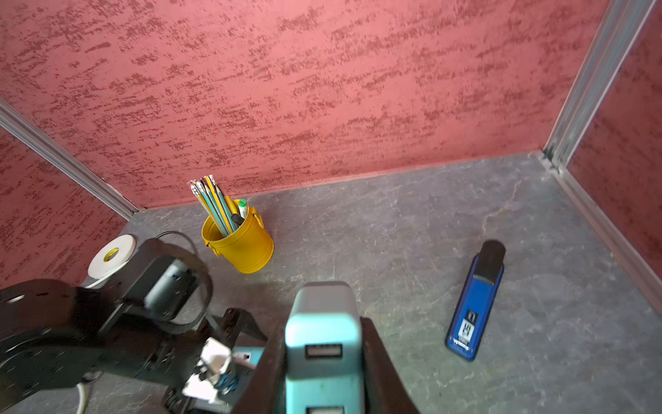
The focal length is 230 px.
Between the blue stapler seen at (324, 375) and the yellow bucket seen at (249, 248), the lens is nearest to the blue stapler.
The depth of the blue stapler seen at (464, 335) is 29.3 cm.
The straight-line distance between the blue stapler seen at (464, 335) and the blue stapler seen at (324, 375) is 29.9 cm.
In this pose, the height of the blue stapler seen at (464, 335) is 5.8 cm.
